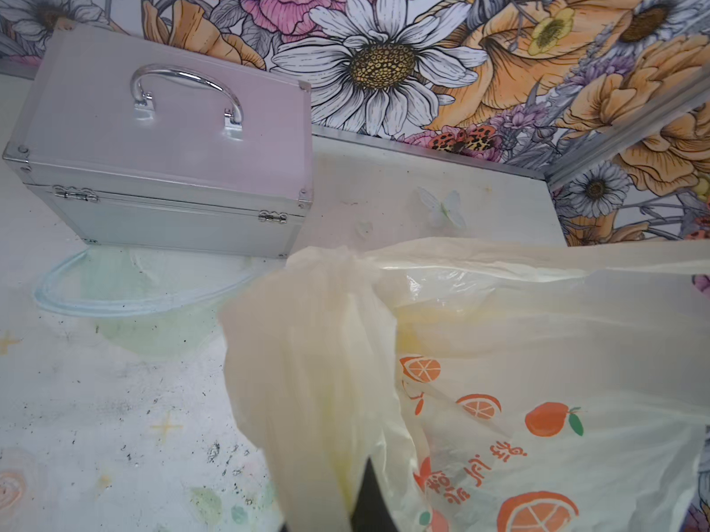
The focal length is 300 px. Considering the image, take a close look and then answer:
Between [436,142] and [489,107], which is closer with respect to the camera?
[489,107]

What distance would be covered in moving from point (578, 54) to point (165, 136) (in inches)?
24.92

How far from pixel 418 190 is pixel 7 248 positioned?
1.996ft

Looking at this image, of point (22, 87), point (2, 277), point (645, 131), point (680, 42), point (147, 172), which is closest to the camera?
point (147, 172)

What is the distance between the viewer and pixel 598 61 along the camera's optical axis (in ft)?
1.706

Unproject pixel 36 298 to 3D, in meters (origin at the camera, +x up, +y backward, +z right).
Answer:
(-0.035, -0.322, -0.364)

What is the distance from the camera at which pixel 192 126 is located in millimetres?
286

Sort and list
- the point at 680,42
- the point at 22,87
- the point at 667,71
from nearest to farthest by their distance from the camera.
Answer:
the point at 22,87 → the point at 680,42 → the point at 667,71

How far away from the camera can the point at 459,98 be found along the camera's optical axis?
0.556 metres

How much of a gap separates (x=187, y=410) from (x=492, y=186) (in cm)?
69.5

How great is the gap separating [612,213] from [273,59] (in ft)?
2.552

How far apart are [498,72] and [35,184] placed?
0.640 m

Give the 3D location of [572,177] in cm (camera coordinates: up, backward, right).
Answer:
(21.1, -78.4, 55.0)

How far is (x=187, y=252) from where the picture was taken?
15.66 inches

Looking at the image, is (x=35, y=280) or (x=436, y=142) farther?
(x=436, y=142)

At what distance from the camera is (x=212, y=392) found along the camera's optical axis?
1.188 ft

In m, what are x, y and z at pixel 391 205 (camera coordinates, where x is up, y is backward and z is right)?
(0.106, -0.561, 0.065)

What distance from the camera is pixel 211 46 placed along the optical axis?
42.0cm

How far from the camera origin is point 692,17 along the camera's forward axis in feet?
1.542

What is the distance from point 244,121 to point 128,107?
0.344 ft

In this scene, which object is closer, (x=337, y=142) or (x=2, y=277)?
(x=2, y=277)

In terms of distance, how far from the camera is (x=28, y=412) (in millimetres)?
294

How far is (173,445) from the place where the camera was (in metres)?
0.332
